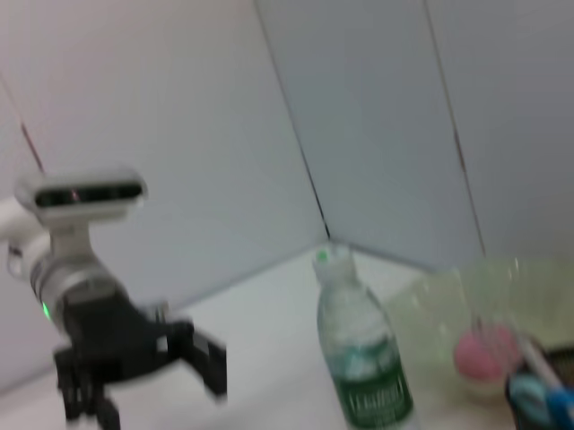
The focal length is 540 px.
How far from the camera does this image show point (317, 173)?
0.919 m

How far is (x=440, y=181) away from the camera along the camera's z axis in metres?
0.649

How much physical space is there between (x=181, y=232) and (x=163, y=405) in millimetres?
313

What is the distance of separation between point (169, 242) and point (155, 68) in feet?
0.877

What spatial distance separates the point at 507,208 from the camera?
0.574 m

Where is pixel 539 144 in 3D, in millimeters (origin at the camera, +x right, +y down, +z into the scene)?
(229, -67, 508)

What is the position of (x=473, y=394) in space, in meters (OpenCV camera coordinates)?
(0.156, 0.154, 0.472)

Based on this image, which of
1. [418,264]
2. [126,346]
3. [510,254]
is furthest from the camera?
[418,264]

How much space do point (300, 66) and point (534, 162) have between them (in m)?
0.414

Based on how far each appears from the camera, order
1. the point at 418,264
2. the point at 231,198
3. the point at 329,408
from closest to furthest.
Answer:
the point at 329,408 → the point at 418,264 → the point at 231,198

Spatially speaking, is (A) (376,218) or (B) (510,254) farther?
(A) (376,218)

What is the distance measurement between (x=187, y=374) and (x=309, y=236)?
1.235ft

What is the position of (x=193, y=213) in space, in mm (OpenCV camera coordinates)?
(-161, -4, 875)

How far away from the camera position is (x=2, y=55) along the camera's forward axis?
72.8 centimetres

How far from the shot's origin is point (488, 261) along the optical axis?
595mm

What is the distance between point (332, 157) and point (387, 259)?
0.181 metres

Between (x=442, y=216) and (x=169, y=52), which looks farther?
(x=169, y=52)

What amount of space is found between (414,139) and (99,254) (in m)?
0.489

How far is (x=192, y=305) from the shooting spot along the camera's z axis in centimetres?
90.3

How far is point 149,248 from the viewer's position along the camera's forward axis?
33.57 inches

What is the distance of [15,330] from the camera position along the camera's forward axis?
78.1 cm

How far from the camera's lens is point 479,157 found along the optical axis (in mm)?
579
